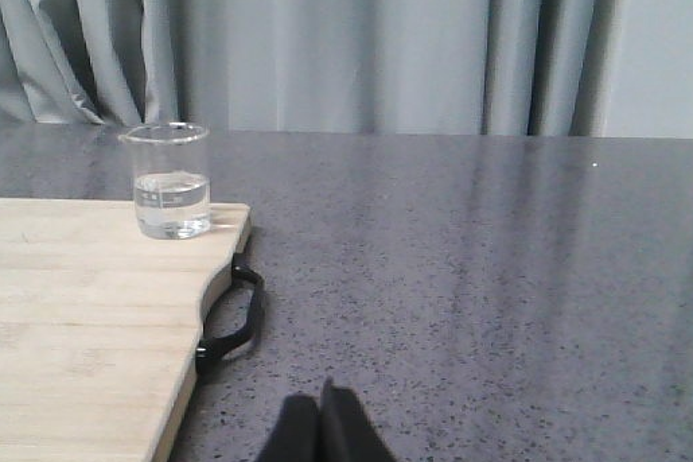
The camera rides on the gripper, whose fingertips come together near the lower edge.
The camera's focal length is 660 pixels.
1. In this wrist-cam shot, is the board seen at <26, 342> on the left or the right side of the fingers?
left
